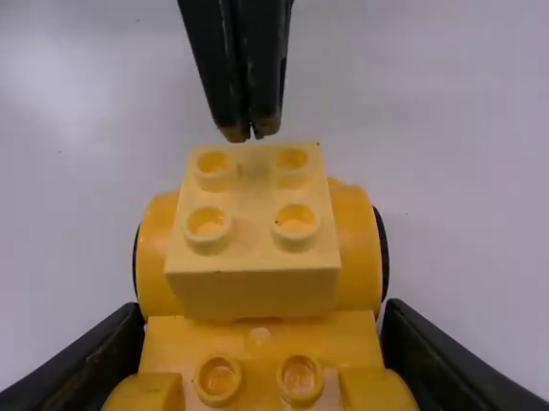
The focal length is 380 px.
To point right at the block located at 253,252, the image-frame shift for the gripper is up.
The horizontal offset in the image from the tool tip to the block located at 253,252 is 2 millimetres left.
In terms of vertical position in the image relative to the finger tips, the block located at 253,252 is further up.
